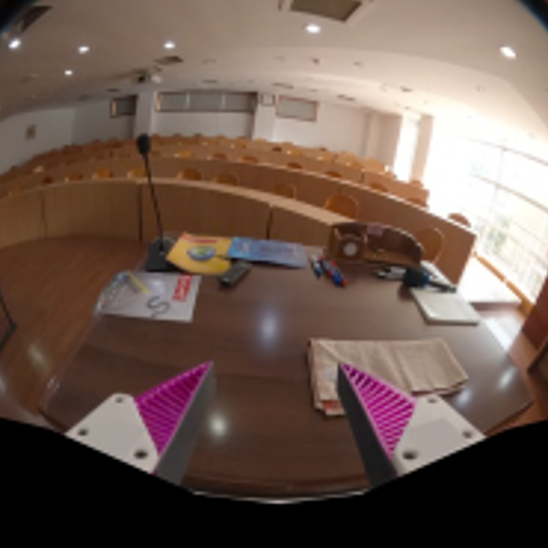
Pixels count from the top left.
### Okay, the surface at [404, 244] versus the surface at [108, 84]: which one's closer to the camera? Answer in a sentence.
Of the surface at [404, 244] and the surface at [108, 84], the camera is closer to the surface at [404, 244].

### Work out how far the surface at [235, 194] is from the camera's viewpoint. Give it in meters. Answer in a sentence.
The surface at [235, 194] appears at a camera distance of 2.37 m.

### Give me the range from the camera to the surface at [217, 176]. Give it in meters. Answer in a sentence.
The distance from the camera to the surface at [217, 176] comes out to 3.36 m.

